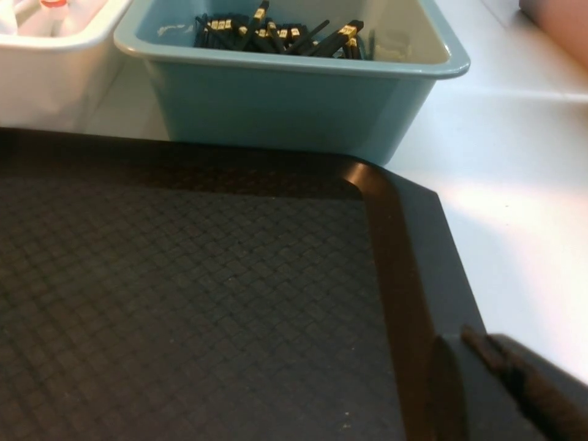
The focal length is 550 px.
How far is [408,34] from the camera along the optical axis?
1.490 feet

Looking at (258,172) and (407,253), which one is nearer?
(407,253)

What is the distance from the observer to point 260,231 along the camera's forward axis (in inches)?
13.51

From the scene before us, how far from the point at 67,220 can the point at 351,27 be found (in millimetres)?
340

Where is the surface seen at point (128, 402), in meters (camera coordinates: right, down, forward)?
(-0.073, 0.080, 0.240)

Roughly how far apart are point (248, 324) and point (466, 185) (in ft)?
0.682

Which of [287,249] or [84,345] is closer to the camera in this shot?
[84,345]

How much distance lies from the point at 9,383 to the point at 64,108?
0.213 meters

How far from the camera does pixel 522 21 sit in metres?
0.721

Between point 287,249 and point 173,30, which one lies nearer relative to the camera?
point 287,249

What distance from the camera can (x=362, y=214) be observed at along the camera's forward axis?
1.200ft

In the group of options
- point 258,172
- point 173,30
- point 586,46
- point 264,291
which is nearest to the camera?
point 264,291

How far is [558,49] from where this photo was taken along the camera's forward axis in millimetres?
647

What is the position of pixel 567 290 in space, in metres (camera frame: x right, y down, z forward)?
(0.155, 0.040, 0.325)

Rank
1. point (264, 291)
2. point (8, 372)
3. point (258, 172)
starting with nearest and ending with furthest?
1. point (8, 372)
2. point (264, 291)
3. point (258, 172)

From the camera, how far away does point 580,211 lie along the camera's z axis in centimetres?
39.0

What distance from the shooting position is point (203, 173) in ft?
1.270

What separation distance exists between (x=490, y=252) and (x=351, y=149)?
0.121 meters

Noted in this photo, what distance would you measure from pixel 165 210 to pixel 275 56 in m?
0.118

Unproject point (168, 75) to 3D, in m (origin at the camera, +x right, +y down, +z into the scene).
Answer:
(-0.080, -0.092, 0.351)

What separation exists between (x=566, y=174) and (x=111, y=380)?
1.167 feet

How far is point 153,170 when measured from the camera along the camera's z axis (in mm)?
385

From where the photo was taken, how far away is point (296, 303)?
29.6 cm
